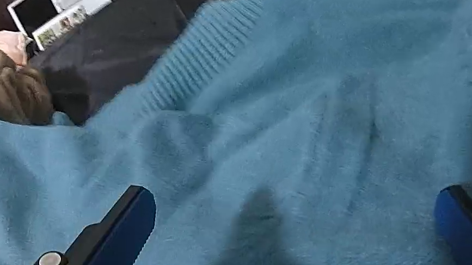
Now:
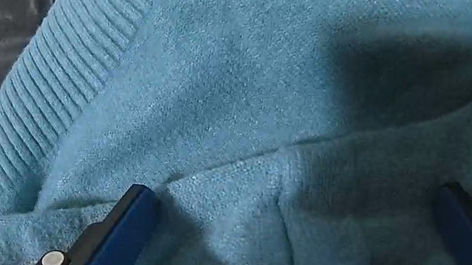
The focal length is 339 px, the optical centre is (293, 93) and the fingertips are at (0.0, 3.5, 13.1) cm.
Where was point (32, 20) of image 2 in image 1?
[172, 32]
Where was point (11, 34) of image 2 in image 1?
[152, 42]
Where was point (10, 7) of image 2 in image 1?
[149, 28]
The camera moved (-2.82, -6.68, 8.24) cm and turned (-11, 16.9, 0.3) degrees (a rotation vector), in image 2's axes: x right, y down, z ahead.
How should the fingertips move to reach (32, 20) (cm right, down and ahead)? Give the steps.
Same point in image 1: (172, 32)
Lens distortion: too large to triangulate
Depth by eye ≈ 18.4 cm
Right of the camera ≈ -18.6 cm
Down from the camera ≈ -5.2 cm
Offset = (right, down, depth) − fingertips = (-18.6, -5.2, 18.4) − (0.0, 3.5, 13.1) = (-18.6, -8.7, 5.3) cm
Would the fingertips close on that exact spot? no
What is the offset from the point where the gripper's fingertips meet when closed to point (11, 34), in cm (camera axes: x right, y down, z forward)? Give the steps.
Same point in image 1: (152, 42)
Lens distortion: too large to triangulate
Depth by eye ≈ 17.9 cm
Right of the camera ≈ -20.5 cm
Down from the camera ≈ -4.3 cm
Offset = (right, down, depth) − fingertips = (-20.5, -4.3, 17.9) − (0.0, 3.5, 13.1) = (-20.5, -7.8, 4.8) cm
Would the fingertips close on that exact spot? no
